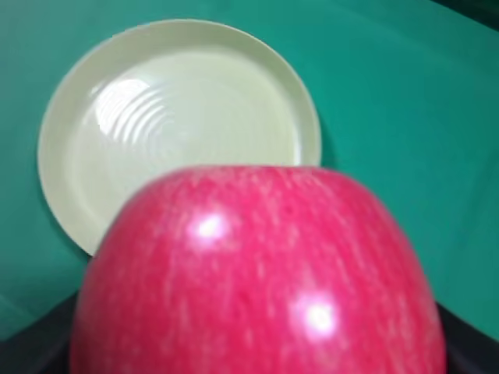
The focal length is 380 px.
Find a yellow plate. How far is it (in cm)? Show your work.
Pixel: (179, 118)
Edge pixels: (37, 170), (293, 70)
Apparent size = √((293 - 37)² + (170 - 70)²) = 275 px
Real size ≈ 18.5 cm
Distance from the camera = focal length × real size / apparent size = 380 × 18.5 / 275 = 25.6 cm
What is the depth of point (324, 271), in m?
0.064
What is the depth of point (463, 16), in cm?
30.3
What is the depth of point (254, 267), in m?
0.063
